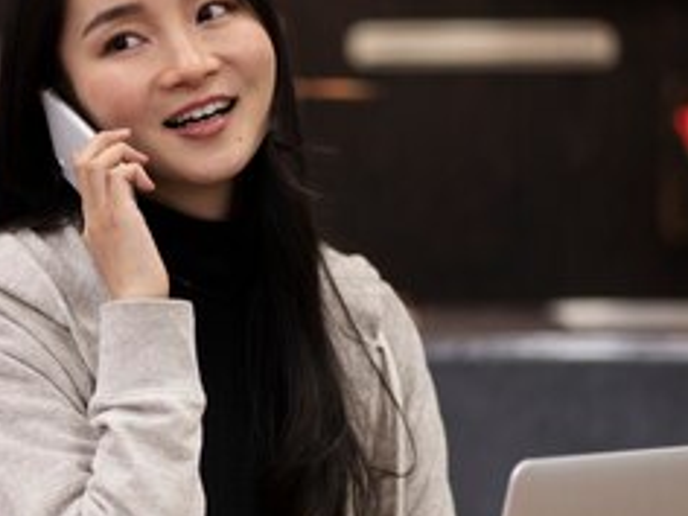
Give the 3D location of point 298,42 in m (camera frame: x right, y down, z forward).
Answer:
(-0.09, -0.43, 5.54)

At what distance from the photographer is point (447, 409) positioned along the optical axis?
11.9 ft

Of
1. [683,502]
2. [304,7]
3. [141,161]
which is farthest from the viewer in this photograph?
[304,7]

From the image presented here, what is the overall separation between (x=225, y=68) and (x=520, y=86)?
3.43 metres

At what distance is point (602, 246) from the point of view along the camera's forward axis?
555 cm

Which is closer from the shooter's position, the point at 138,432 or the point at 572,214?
the point at 138,432

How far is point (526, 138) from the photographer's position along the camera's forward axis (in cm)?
555

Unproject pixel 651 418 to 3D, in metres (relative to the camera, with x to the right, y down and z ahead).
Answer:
(0.40, 0.21, 3.65)

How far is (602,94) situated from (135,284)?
3.58 metres

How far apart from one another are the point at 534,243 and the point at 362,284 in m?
3.24

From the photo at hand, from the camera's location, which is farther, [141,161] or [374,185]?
[374,185]

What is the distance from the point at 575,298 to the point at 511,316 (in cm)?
108

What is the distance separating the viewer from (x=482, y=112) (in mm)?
5550

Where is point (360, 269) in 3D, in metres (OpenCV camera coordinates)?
(0.01, 0.01, 2.36)

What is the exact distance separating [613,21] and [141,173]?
355 cm

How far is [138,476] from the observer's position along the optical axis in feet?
6.34

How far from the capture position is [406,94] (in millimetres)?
5545

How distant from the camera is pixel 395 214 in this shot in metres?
5.54

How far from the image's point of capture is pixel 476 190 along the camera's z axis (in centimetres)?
555

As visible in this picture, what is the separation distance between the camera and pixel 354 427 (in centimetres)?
223

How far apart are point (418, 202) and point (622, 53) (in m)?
0.50

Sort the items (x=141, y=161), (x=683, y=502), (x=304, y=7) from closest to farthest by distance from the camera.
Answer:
(x=683, y=502), (x=141, y=161), (x=304, y=7)
